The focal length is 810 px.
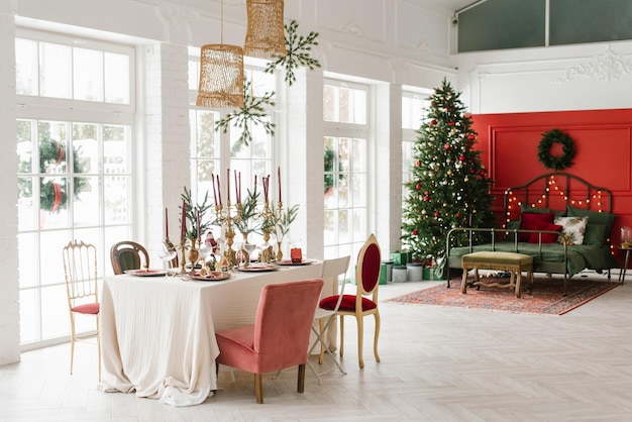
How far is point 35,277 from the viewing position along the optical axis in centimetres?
695

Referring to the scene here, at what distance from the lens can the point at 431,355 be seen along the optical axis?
22.0 ft

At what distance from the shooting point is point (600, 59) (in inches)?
473

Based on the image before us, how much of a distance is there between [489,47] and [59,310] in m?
8.32

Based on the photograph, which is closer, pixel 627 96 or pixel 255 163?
pixel 255 163

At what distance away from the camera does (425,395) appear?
5.55 m

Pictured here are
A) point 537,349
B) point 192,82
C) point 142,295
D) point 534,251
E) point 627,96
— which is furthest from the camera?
point 627,96

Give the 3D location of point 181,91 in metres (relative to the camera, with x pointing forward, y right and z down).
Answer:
(7.92, -1.32, -1.17)

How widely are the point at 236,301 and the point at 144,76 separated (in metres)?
2.99

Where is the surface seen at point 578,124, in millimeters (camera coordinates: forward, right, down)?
(12109, 3939, -1293)

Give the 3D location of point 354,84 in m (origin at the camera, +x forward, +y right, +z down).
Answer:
(11.23, 0.54, -1.76)

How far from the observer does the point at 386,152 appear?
11.6 meters

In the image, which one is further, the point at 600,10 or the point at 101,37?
the point at 600,10

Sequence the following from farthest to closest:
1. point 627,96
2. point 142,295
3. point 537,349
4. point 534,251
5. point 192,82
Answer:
1. point 627,96
2. point 534,251
3. point 192,82
4. point 537,349
5. point 142,295

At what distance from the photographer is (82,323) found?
7.55 m

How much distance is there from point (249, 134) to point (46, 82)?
240 cm

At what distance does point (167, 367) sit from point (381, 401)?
147 centimetres

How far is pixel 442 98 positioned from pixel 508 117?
5.05 feet

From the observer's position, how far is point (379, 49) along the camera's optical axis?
11180 millimetres

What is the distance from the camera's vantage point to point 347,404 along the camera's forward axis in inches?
211

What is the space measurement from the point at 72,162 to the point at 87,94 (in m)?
0.64

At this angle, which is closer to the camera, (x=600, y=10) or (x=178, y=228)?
(x=178, y=228)

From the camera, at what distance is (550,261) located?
975 centimetres
